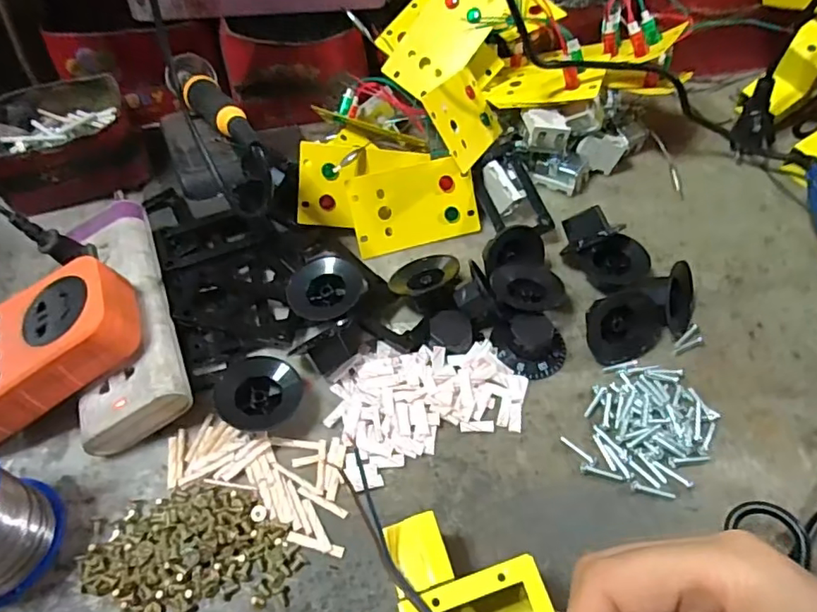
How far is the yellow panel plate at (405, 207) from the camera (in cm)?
40.6
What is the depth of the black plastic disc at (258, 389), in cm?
31.7
